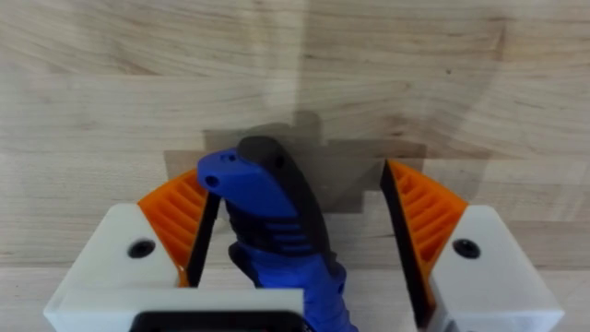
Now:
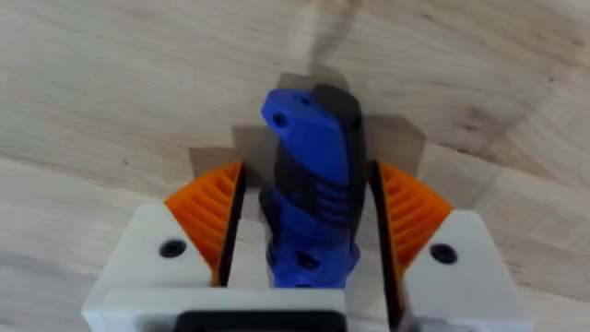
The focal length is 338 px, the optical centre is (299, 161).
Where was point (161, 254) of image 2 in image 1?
on the gripper
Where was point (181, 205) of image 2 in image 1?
on the gripper
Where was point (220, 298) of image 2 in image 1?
on the gripper
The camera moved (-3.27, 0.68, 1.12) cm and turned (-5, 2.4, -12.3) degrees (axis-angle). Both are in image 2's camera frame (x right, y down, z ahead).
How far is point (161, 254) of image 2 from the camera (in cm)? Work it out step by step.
In image 1: it moves with the camera, so can't triangulate
Depth by eye ≈ 11.8 cm
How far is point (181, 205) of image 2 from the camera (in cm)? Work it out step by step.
In image 1: it moves with the camera, so can't triangulate
Depth by eye ≈ 14.6 cm
